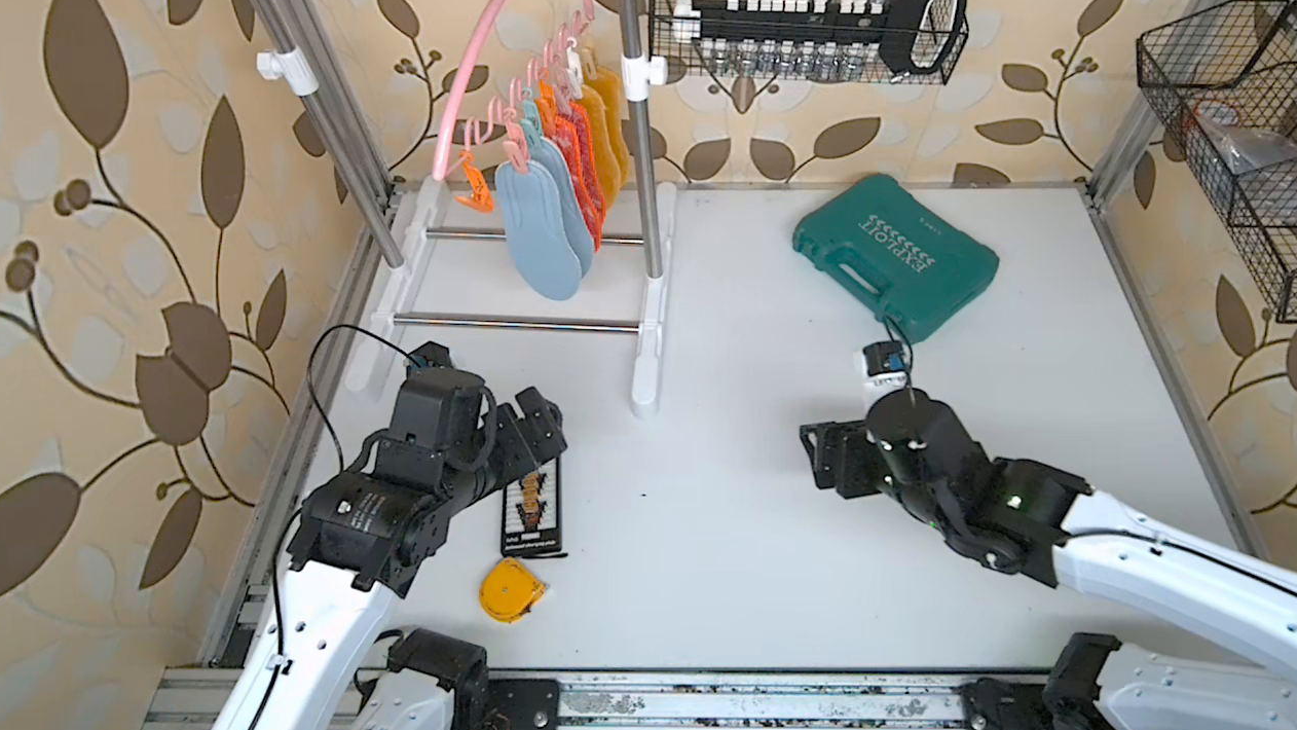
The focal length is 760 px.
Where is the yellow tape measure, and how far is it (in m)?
(508, 592), 0.824 m
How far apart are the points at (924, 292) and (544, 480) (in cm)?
56.2
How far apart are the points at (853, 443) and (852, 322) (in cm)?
37.7
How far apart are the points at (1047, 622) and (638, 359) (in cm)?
55.5
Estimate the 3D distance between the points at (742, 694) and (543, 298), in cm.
49.3
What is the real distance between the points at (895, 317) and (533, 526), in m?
0.529
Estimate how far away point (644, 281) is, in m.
1.058
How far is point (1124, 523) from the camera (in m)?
0.531
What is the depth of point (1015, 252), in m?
1.134
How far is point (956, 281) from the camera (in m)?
1.055
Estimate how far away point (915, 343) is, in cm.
102.8
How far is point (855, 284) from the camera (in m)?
1.079
